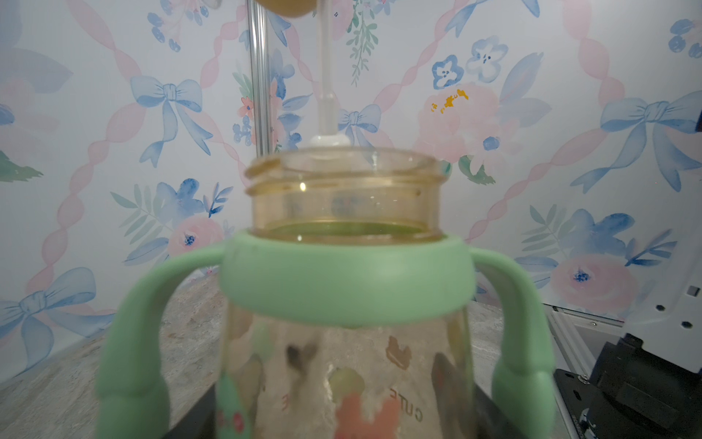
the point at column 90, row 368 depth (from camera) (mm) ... 362
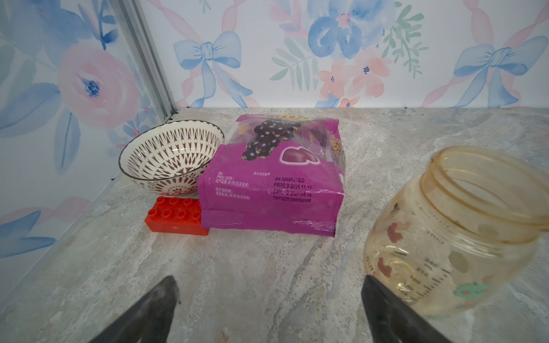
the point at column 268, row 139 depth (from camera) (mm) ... 201
